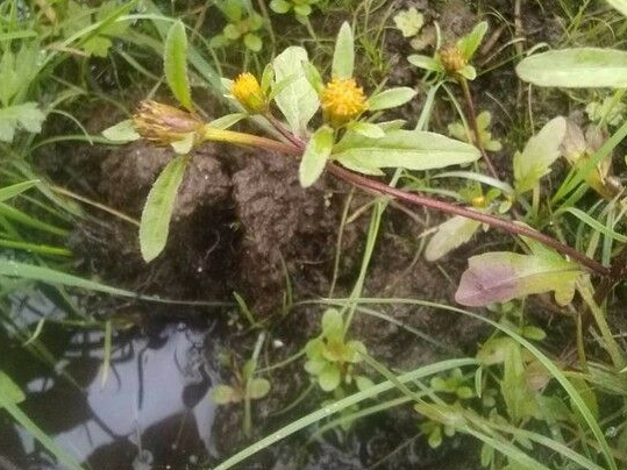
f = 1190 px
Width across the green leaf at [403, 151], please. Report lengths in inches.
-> 0.4 in
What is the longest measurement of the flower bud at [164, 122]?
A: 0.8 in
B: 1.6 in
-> A: 0.8 in
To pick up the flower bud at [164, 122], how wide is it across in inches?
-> 0.5 in
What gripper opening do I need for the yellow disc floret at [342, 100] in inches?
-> 0.5 in
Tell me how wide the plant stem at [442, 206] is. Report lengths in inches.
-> 0.1 in
